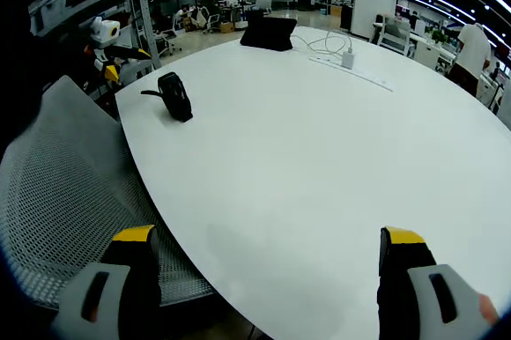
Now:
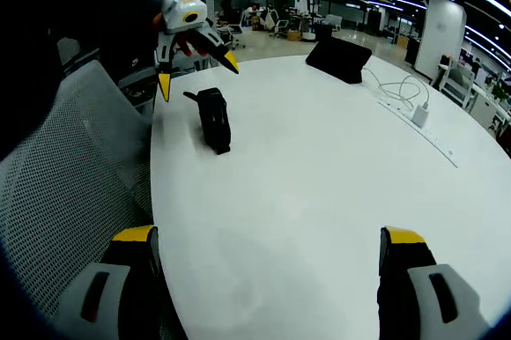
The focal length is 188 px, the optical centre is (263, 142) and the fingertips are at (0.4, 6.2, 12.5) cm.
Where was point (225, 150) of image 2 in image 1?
[189, 117]
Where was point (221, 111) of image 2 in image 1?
[180, 86]
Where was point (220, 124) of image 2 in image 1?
[181, 99]
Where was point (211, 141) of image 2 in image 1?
[175, 114]
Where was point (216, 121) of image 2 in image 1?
[177, 96]
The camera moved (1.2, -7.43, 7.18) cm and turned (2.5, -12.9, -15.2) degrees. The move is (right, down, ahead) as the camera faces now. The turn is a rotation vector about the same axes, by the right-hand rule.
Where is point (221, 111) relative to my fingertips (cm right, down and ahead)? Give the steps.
Match in image 1: (180, 86)
Lens distortion: too large to triangulate
Depth ≈ 29.3 cm
Right of the camera ≈ -6.8 cm
Down from the camera ≈ -5.0 cm
From the fingertips = (right, down, depth) − fingertips = (-6.8, -5.0, 29.3) − (0.4, 6.2, 12.5) = (-7.2, -11.2, 16.8) cm
Between the fingers? no
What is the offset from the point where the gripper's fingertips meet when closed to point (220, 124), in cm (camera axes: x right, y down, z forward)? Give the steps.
Match in image 1: (181, 99)
Lens distortion: too large to triangulate
Depth ≈ 29.8 cm
Right of the camera ≈ -7.0 cm
Down from the camera ≈ -2.9 cm
From the fingertips = (right, down, depth) − fingertips = (-7.0, -2.9, 29.8) − (0.4, 6.2, 12.5) = (-7.4, -9.1, 17.3) cm
Between the fingers? no
